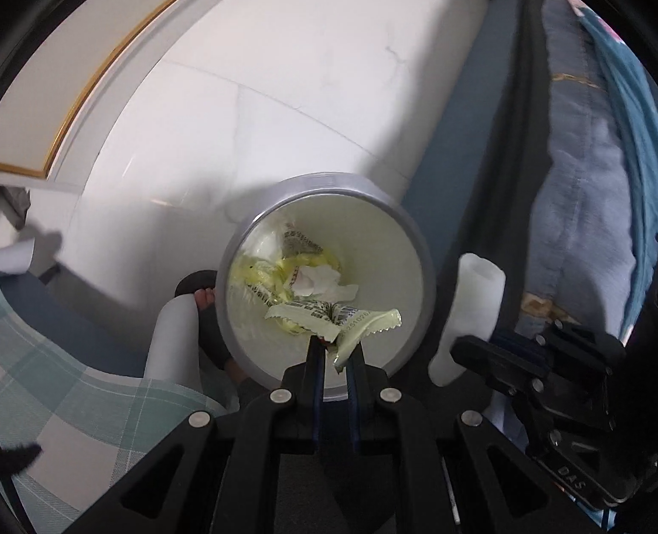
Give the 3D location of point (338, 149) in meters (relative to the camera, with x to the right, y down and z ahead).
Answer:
(0.016, -0.212, 0.441)

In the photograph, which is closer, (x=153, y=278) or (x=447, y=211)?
(x=447, y=211)

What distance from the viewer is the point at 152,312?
0.381 meters

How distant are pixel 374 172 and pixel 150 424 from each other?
0.494 metres

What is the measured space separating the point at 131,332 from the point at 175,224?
0.216 m

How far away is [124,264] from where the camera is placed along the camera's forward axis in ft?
1.166

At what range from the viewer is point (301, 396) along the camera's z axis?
0.250ft

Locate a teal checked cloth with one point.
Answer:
[69,400]

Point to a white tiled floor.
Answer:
[316, 89]

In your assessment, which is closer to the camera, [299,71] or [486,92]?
[486,92]

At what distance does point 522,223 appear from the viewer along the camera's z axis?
19.1 cm

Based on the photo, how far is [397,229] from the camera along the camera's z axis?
0.247m

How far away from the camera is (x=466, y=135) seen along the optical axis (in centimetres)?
30.5

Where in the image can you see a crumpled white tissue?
(321,280)

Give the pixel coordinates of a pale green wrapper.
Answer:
(333, 317)

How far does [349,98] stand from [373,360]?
1.505ft

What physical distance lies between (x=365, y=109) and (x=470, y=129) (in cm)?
22.3

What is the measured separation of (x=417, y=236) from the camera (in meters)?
0.231

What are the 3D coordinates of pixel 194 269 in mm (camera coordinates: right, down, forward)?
(-224, 3, 397)

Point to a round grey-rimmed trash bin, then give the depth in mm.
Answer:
[408,223], 228 mm

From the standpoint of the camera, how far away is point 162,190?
0.363 metres
